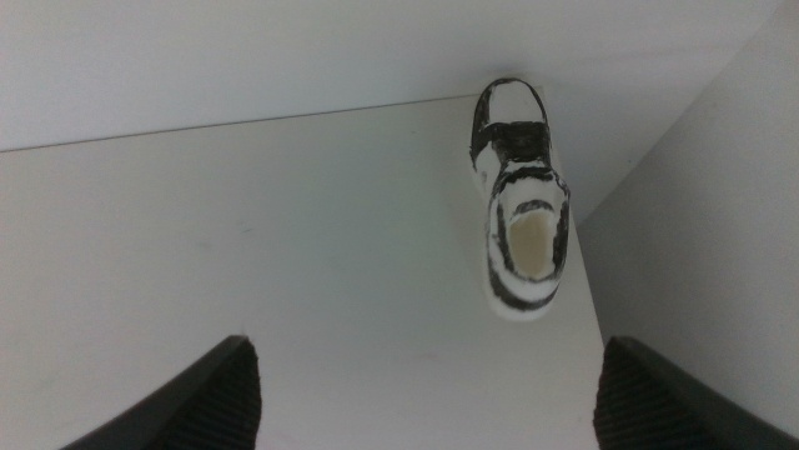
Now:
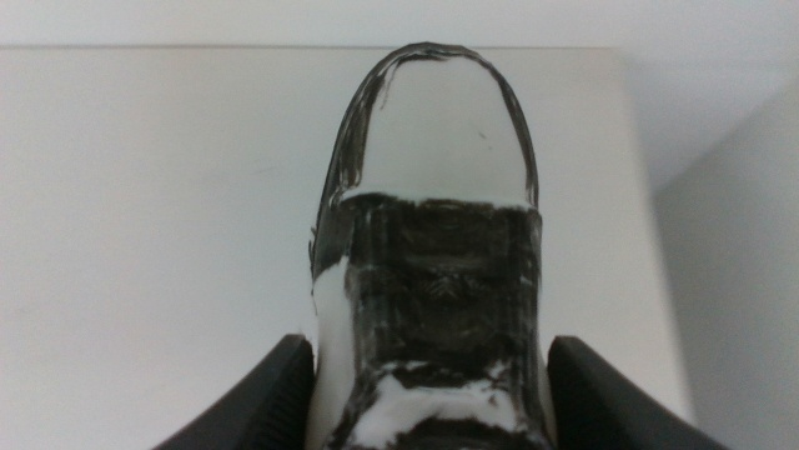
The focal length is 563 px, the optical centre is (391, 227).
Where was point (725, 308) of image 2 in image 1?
[675, 297]
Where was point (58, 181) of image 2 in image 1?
[74, 267]
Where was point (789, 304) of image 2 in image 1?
[721, 291]
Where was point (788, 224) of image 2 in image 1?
[711, 221]
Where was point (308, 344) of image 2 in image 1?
on the gripper
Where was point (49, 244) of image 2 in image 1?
[73, 320]
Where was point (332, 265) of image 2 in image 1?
on the gripper
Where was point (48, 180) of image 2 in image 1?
[66, 266]
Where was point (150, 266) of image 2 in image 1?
[158, 330]
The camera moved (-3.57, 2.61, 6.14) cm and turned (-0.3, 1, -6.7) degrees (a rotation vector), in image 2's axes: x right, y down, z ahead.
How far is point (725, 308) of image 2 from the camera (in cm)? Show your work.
Match in image 1: (675, 297)
Lens distortion: small
With the camera's turn undone = (675, 297) rotated by (0.3, -1, 6.7) degrees = (653, 325)
Shift in x = 653 - 725 = -72 px
Pixels from centre = 653 - 391 = 262 px
Depth = (focal length · move right - pixels from centre · move ahead) / shift = (563 · (-3.57) - 262 · 6.14) / (-72) = (-2009.91 - 1608.68) / (-72) = -3618.59 / (-72) = 50.3 cm
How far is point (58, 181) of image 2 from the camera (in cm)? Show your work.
Match in image 1: (74, 267)
Lens distortion: small
With the camera's turn undone = (74, 267) rotated by (0.3, -1, 6.7) degrees = (59, 226)
Shift in y = 226 - 181 = 45 px
Pixels from centre = 226 - 227 = -1 px
Depth = (focal length · move down - pixels from centre · move ahead) / shift = (563 · 2.61 - (-1) · 6.14) / 45 = (1469.43 - (-6.14)) / 45 = 1475.57 / 45 = 32.8 cm
